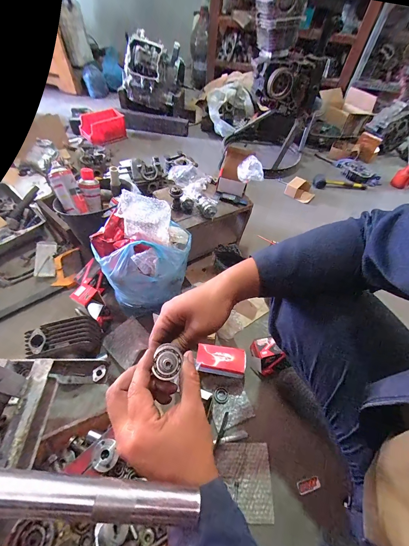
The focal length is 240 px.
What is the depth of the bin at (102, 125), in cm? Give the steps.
Edge pixels: (79, 127), (126, 128)
Real size ≈ 26.0 cm
Size in pixels = √((126 - 79)² + (128 - 127)²) = 47 px
Distance from the camera = focal length · real size / size in pixels = 240 · 26.0 / 47 = 132.8 cm
